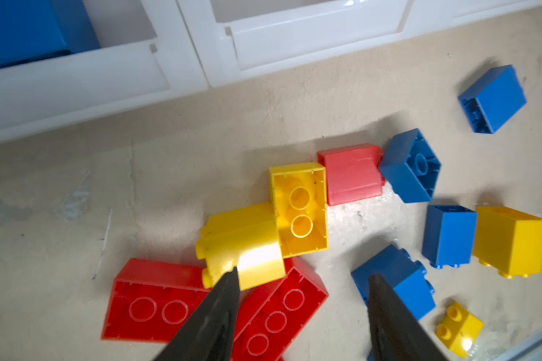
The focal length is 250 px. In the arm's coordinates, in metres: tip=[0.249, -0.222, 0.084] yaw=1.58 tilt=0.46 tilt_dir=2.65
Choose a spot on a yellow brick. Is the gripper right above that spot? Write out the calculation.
Yellow brick: pixel (246, 242)
Spot straight below the gripper: (283, 240)
Offset right in the picture: about -0.020 m
Offset up in the picture: about 0.001 m
Picture right, in the arm's axes = (cos(yaw), sin(yaw)) = (cos(1.58), sin(1.58)) = (-0.009, 1.000)
Picture up, in the arm's axes = (-sin(yaw), cos(yaw)) = (-1.000, -0.009)
Move = offset right * picture right + offset up * picture up = -0.020 * (-0.009, 1.000) + 0.001 * (-1.000, -0.009) = (-0.001, -0.020) m
New position = tip + move = (0.249, -0.222) + (-0.001, -0.020) = (0.248, -0.242) m
Distance to move = sqrt((-0.001)^2 + (-0.020)^2) = 0.02002 m
Lined up (within 0.02 m)? 0.02002 >= 0.02, so no
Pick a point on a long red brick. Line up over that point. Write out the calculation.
Long red brick: pixel (280, 311)
Spot straight below the gripper: (283, 240)
Offset right in the picture: about 0.000 m
Offset up in the picture: about -0.047 m
Picture right, in the arm's axes = (cos(yaw), sin(yaw)) = (cos(1.58), sin(1.58)) = (-0.009, 1.000)
Picture up, in the arm's axes = (-sin(yaw), cos(yaw)) = (-1.000, -0.009)
Move = offset right * picture right + offset up * picture up = 0.000 * (-0.009, 1.000) + (-0.047) * (-1.000, -0.009) = (0.047, 0.000) m
New position = tip + move = (0.249, -0.222) + (0.047, 0.000) = (0.296, -0.222) m
Distance to move = sqrt(0.047^2 + 0.000^2) = 0.047 m
Already lined up (within 0.02 m)? 0.047 >= 0.02, so no
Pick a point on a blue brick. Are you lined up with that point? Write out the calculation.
Blue brick: pixel (21, 2)
Spot straight below the gripper: (283, 240)
Offset right in the picture: about -0.104 m
Offset up in the picture: about 0.105 m
Picture right, in the arm's axes = (cos(yaw), sin(yaw)) = (cos(1.58), sin(1.58)) = (-0.009, 1.000)
Picture up, in the arm's axes = (-sin(yaw), cos(yaw)) = (-1.000, -0.009)
Move = offset right * picture right + offset up * picture up = -0.104 * (-0.009, 1.000) + 0.105 * (-1.000, -0.009) = (-0.104, -0.105) m
New position = tip + move = (0.249, -0.222) + (-0.104, -0.105) = (0.145, -0.327) m
Distance to move = sqrt((-0.104)^2 + (-0.105)^2) = 0.148 m
Lined up (within 0.02 m)? 0.148 >= 0.02, so no
